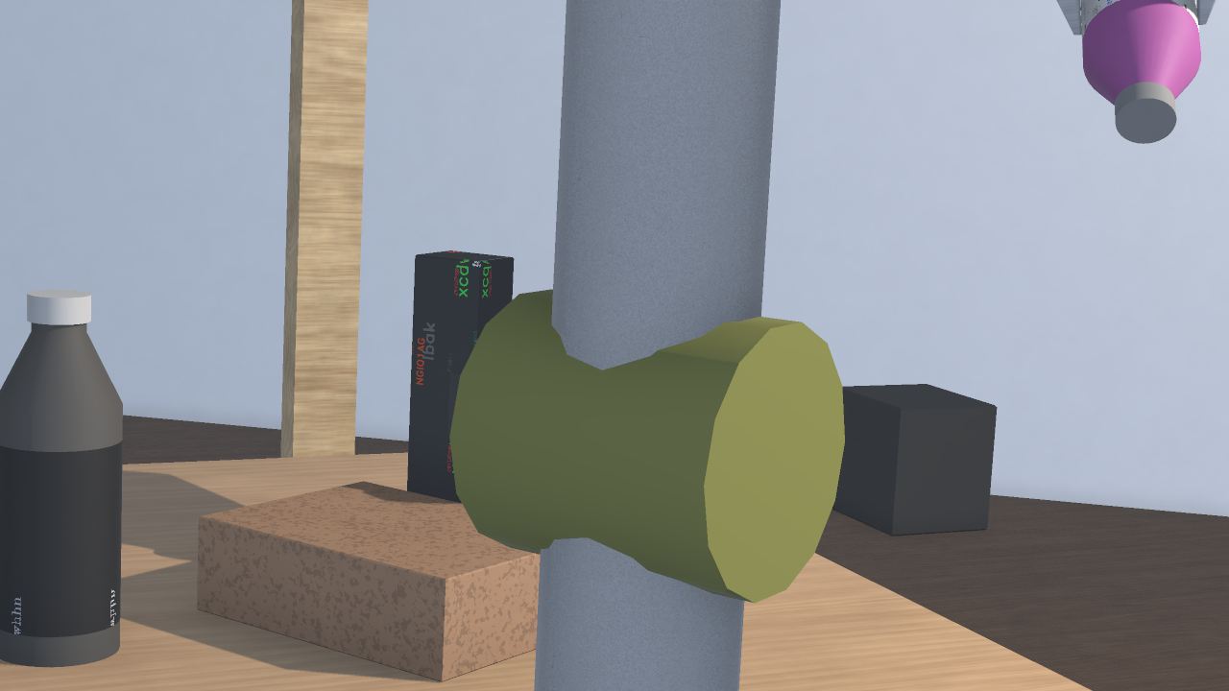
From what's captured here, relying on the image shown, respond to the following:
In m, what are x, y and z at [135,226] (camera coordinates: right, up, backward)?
(-1.182, 0.293, -4.887)

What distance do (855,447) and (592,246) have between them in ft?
11.809

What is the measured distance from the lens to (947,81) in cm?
443.7

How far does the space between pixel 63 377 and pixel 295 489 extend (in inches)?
16.39

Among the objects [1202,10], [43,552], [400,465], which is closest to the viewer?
[43,552]

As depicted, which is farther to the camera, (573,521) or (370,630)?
(370,630)

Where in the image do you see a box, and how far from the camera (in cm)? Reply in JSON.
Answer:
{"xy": [372, 579], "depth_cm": 98.0}

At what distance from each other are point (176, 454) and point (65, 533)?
3.673 m

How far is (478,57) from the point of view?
183.08 inches

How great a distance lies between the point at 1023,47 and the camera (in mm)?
4393

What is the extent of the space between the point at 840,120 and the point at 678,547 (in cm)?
392.1

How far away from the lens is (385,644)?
38.55 inches

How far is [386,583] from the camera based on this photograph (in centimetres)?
97.5

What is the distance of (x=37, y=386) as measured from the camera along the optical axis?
36.97 inches

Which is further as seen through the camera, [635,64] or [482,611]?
[482,611]

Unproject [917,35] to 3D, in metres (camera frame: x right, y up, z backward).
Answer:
(0.679, 0.694, -4.437)

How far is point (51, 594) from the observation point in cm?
94.8

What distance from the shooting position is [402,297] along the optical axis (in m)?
4.770
